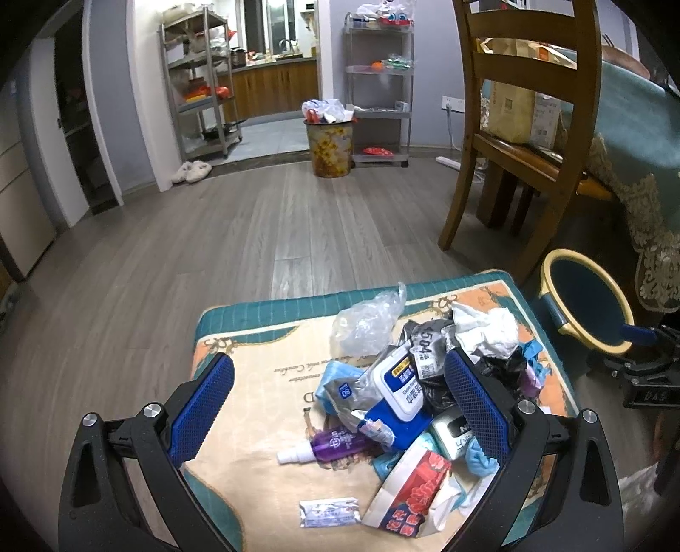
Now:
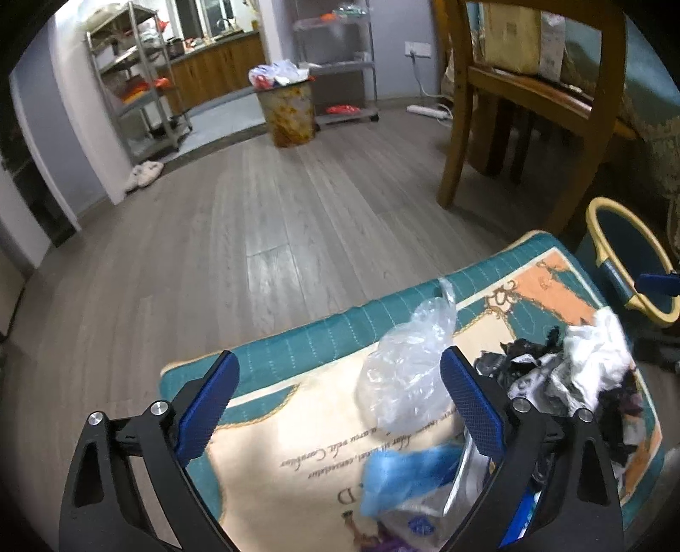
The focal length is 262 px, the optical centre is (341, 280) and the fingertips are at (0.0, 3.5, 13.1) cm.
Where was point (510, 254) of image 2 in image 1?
[461, 279]
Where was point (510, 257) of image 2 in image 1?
[460, 281]
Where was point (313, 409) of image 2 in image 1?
[303, 341]
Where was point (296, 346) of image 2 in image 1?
[301, 305]
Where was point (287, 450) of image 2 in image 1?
[280, 362]
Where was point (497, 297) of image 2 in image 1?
[440, 302]
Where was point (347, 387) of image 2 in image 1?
[327, 332]
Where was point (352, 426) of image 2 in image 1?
[324, 355]
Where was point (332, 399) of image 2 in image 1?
[316, 337]
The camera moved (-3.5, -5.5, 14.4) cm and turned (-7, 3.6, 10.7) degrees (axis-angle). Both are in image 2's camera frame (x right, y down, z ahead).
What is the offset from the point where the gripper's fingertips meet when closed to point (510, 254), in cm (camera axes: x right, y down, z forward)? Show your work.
Same point in image 1: (461, 279)
Lens distortion: too large to triangulate
Depth by eye ≈ 25.8 cm
Right of the camera ≈ 19.7 cm
Down from the camera ≈ -3.0 cm
From the fingertips = (right, down, depth) - fingertips = (19.7, -3.0, 25.8) - (0.0, 3.5, 13.1) = (19.7, -6.5, 12.7) cm
Between the fingers? no
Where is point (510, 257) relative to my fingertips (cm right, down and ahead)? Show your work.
Same point in image 1: (460, 281)
Lens distortion: too large to triangulate
Depth by eye ≈ 25.5 cm
Right of the camera ≈ 19.5 cm
Down from the camera ≈ -2.6 cm
From the fingertips = (right, down, depth) - fingertips = (19.5, -2.6, 25.5) - (0.0, 3.5, 13.1) = (19.5, -6.1, 12.4) cm
Between the fingers? no
